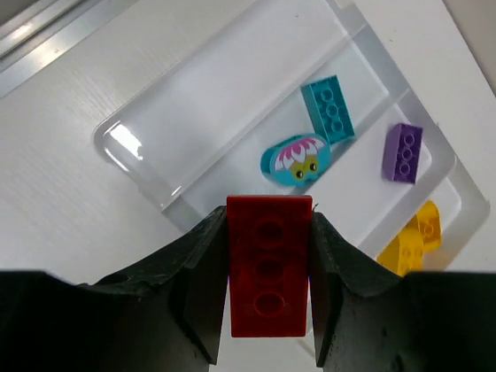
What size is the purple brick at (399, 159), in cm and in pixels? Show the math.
Physical span: about 6.2 cm
Opposite edges: (397, 180), (405, 124)
Apparent span = sqrt((405 - 397)^2 + (180 - 124)^2) = 57 px
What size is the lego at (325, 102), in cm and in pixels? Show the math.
Physical span: about 6.2 cm
Opposite edges: (318, 81), (338, 141)
Apparent span = sqrt((338 - 318)^2 + (141 - 81)^2) = 63 px
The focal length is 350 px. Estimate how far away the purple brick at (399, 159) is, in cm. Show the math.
Distance = focal length * physical span / apparent span = 350 * 6.2 / 57 = 38.1 cm
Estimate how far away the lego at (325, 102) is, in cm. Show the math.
Distance = focal length * physical span / apparent span = 350 * 6.2 / 63 = 34.4 cm
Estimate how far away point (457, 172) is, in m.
0.41
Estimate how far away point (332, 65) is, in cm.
36.3
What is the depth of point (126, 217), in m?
0.31
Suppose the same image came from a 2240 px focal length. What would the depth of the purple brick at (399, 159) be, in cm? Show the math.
Distance = focal length * physical span / apparent span = 2240 * 6.2 / 57 = 243.6 cm
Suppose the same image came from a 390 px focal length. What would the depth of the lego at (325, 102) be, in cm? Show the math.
Distance = focal length * physical span / apparent span = 390 * 6.2 / 63 = 38.4 cm
